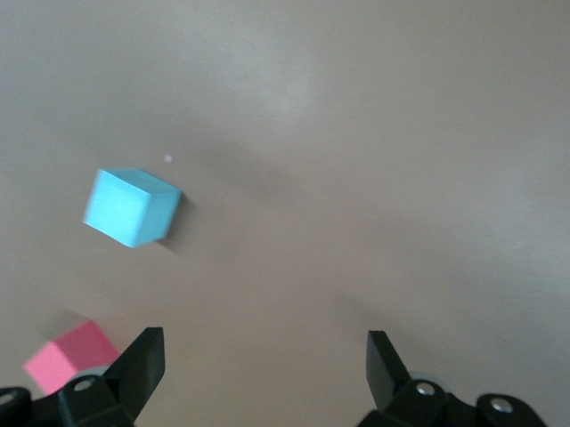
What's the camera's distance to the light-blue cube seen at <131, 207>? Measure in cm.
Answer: 33.7
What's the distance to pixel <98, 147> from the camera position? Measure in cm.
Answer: 40.1
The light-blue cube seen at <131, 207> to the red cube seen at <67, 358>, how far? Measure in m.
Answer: 0.206
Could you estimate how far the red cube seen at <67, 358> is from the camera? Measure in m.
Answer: 0.392
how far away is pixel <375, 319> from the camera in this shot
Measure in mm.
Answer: 363
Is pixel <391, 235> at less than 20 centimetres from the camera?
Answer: no
